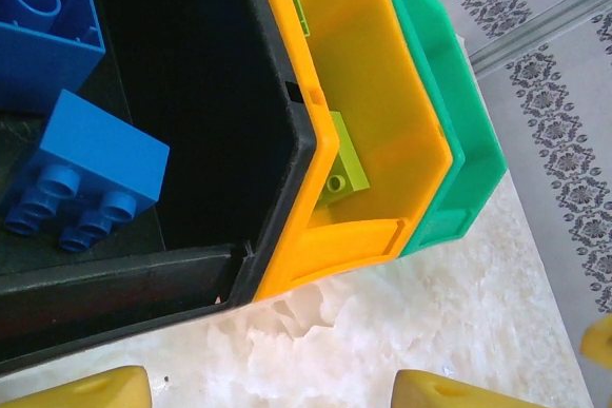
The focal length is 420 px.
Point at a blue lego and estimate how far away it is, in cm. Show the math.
Pixel: (93, 173)
Endpoints: (29, 155), (137, 214)
Size in the image = sqrt((137 - 29)**2 + (214 - 155)**2) = 123 px
True size ~ 3.1 cm
Depth = focal length * true size / size in the image = 420 * 3.1 / 123 = 10.6 cm
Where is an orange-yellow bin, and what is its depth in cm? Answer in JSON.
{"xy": [370, 81], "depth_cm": 23.1}
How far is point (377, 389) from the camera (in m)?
0.24
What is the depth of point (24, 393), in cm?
12.3
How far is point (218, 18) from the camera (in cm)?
13.5
